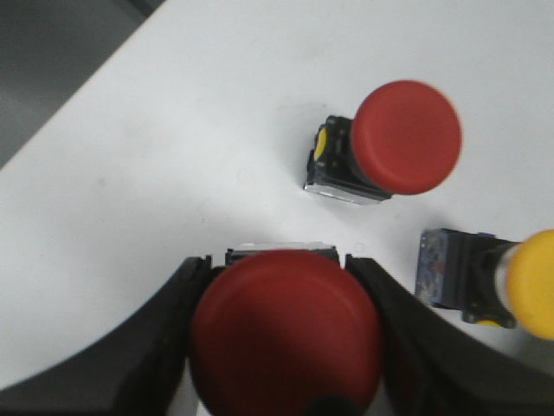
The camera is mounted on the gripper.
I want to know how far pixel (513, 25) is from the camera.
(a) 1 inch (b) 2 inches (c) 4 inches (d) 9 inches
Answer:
(d) 9 inches
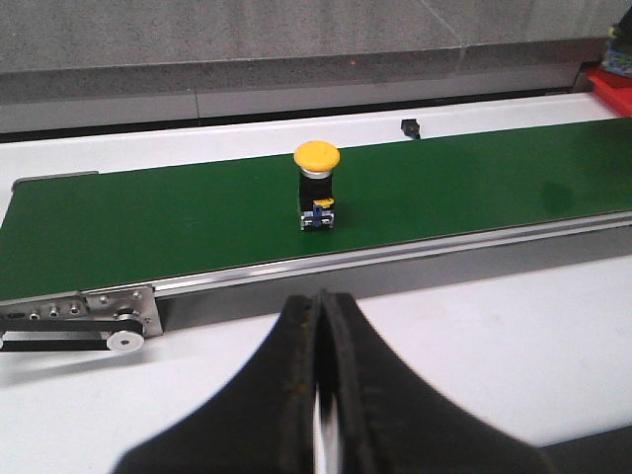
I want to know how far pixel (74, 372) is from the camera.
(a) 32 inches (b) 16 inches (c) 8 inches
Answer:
(b) 16 inches
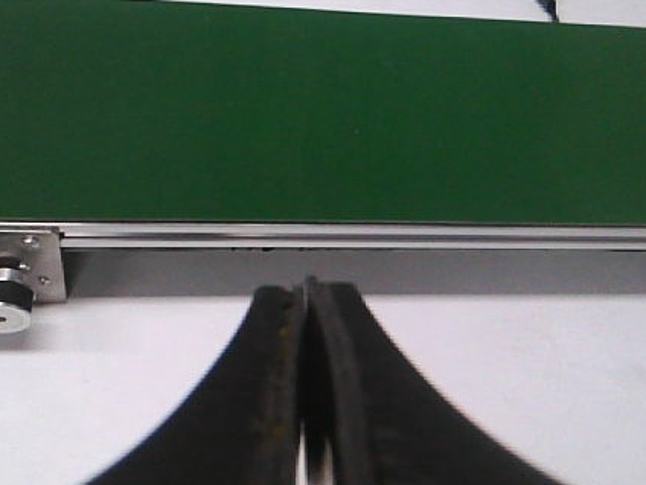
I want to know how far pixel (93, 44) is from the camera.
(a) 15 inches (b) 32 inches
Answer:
(a) 15 inches
